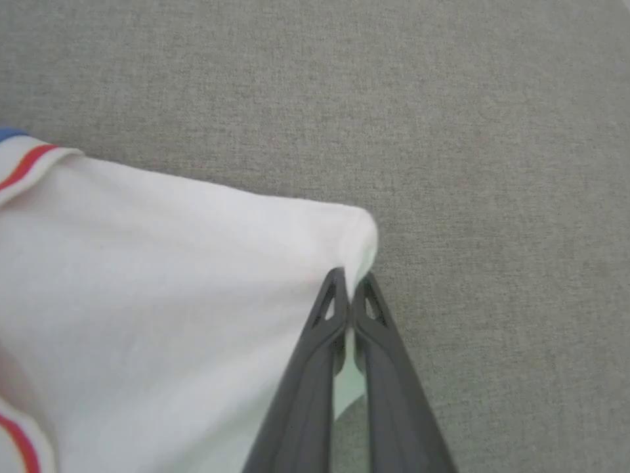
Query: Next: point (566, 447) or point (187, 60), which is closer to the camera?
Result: In this photo, of point (566, 447) and point (187, 60), the one closer to the camera is point (566, 447).
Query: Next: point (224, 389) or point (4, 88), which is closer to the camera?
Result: In this photo, of point (224, 389) and point (4, 88), the one closer to the camera is point (224, 389).
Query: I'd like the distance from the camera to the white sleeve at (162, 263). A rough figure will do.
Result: The white sleeve at (162, 263) sits 0.12 metres from the camera.
